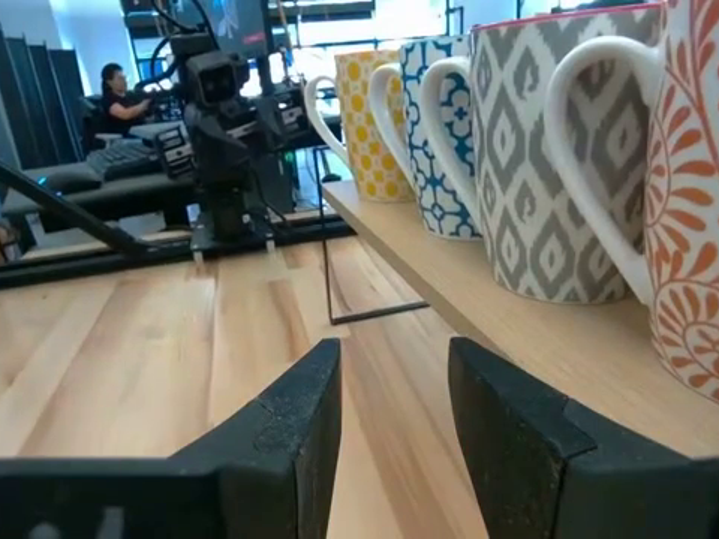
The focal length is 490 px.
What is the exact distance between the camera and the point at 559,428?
0.213ft

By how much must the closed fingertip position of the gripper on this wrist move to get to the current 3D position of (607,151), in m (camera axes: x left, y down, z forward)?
(-0.071, -0.058, 0.048)

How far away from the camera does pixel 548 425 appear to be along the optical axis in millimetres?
66

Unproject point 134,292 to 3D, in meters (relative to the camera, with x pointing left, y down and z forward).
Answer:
(0.295, 0.031, 0.628)

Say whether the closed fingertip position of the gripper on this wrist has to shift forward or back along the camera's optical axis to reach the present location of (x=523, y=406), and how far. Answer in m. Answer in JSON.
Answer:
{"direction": "back", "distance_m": 0.037}

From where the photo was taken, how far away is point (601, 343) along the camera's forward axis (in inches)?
6.68

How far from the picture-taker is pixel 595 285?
0.630 feet

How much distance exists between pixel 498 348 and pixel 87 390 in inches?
15.53

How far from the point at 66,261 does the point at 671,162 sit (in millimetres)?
802

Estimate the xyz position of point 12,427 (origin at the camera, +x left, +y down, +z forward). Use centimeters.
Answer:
(28.2, 12.9, 38.5)

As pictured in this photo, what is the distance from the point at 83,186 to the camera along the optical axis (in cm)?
97.3

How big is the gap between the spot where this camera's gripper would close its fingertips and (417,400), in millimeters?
285

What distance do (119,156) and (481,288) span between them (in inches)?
43.12

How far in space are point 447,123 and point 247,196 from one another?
1.939 feet

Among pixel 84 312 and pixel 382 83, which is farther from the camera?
pixel 84 312

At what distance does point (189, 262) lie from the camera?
721mm

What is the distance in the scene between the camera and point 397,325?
492 millimetres

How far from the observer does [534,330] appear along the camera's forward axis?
18.2cm

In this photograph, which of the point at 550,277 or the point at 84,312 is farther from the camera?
the point at 84,312

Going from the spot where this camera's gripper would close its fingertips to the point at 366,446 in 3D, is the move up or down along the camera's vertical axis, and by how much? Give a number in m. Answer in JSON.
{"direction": "down", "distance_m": 0.104}

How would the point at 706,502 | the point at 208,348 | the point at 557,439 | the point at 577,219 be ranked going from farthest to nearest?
the point at 208,348 > the point at 577,219 > the point at 557,439 > the point at 706,502

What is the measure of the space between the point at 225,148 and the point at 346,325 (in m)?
0.230

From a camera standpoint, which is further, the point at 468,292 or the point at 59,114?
the point at 59,114

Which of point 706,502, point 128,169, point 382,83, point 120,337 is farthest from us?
point 128,169

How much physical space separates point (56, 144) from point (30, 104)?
35.6 centimetres

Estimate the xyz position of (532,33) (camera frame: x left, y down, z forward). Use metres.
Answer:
(-0.058, -0.079, 0.161)

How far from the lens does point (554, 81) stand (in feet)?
0.500
